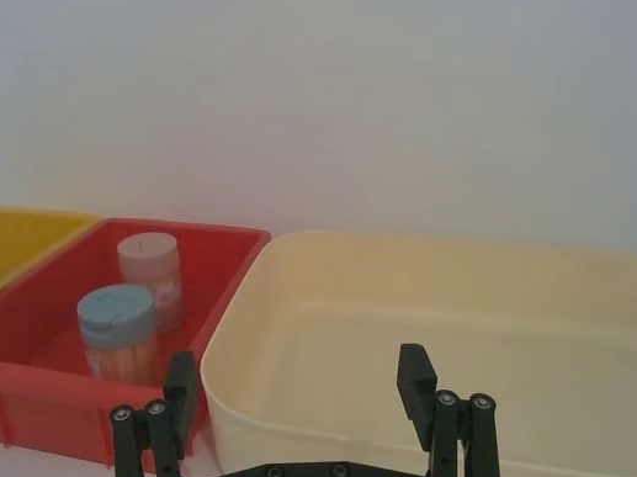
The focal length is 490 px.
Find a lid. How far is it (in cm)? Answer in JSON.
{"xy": [117, 313], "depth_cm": 30.7}
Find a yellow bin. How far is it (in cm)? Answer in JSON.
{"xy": [19, 237], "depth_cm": 52.6}
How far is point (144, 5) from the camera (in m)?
0.46
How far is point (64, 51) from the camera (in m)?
0.50
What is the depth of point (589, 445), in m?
0.32
